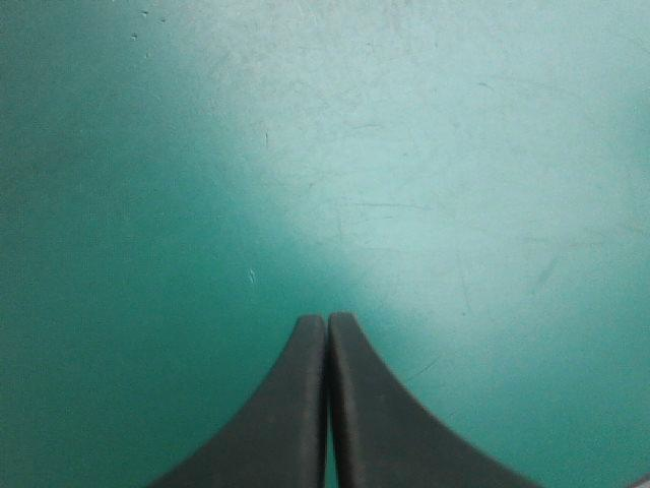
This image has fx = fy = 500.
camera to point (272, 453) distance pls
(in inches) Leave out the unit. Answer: 2.6
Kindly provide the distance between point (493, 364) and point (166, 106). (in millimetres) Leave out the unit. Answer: 205
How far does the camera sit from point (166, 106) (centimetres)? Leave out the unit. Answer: 25.6
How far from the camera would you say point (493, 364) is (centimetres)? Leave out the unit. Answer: 24.2
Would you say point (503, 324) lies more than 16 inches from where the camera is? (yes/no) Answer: no
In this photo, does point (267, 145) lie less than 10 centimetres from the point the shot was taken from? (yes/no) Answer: no
